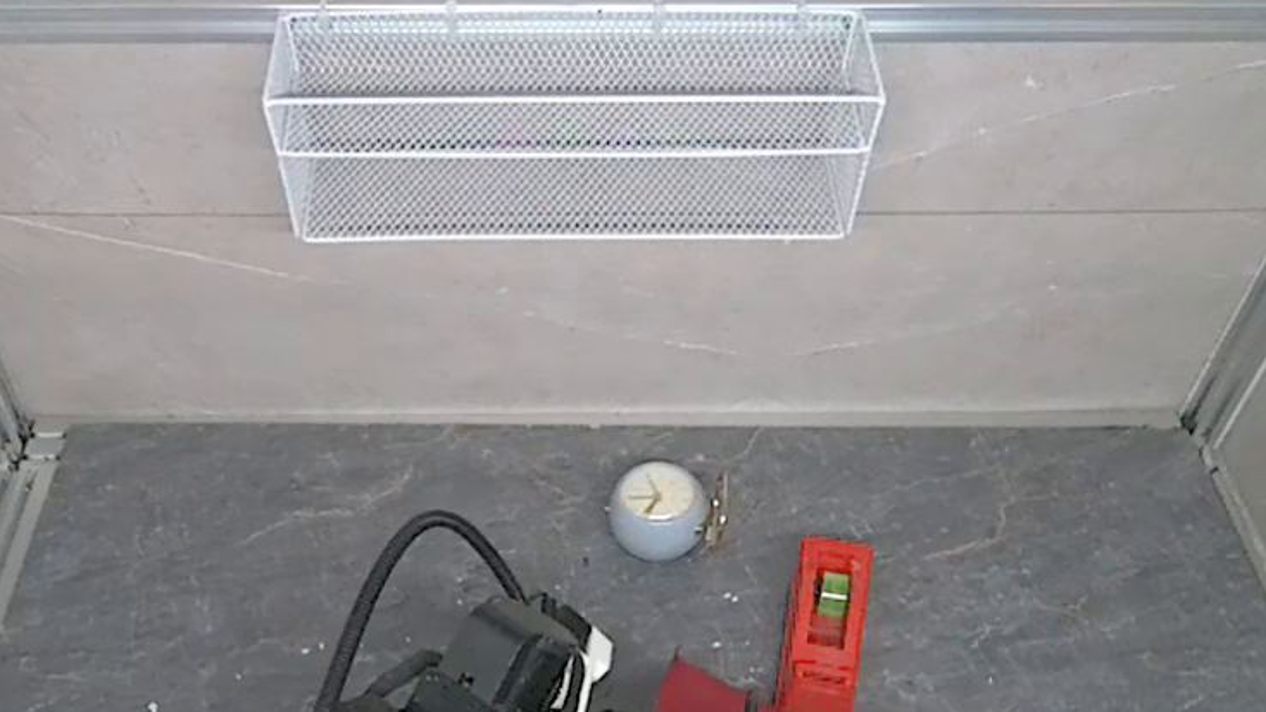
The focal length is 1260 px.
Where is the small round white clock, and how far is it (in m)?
(652, 514), 1.110 m
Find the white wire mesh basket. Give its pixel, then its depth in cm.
(363, 145), 95.2 cm
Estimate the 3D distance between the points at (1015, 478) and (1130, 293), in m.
0.195
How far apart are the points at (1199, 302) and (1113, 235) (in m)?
0.133
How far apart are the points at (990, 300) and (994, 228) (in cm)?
8.0
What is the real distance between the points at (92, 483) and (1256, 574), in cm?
110.0
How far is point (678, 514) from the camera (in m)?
1.108
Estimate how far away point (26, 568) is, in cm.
113.0
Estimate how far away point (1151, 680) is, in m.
1.051
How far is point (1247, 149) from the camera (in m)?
1.039
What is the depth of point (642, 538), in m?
1.115
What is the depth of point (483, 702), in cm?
66.1
